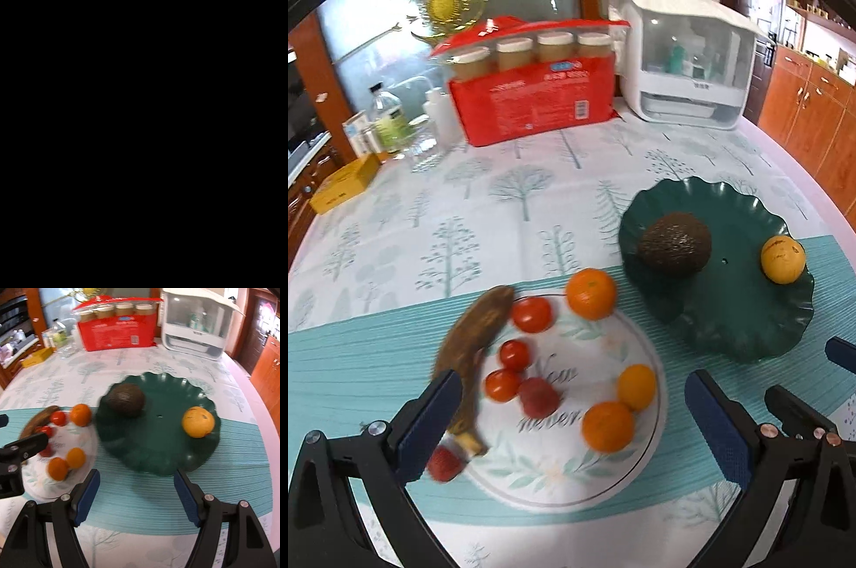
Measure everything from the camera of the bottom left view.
The distance between the camera and the browned banana seen at (39,421) comes out to 228 mm.
In this image, the depth of the yellow-orange citrus seen at (198,422) is roughly 192 mm.
Looking at the spot at (122,338) and the dark green wavy plate seen at (157,454), the one further back is the spot at (122,338).
The estimated depth of the white floral plate seen at (50,488) from the camera is 176 mm.
The brown avocado seen at (126,400) sits 215 mm from the camera.
Of the spot at (135,412) and the spot at (157,547), the one sitting further away is the spot at (135,412).
For the spot at (219,372) versus the spot at (233,400), the deeper object is the spot at (219,372).
From the viewpoint of this photo, the spot at (51,406) is 248 mm away.
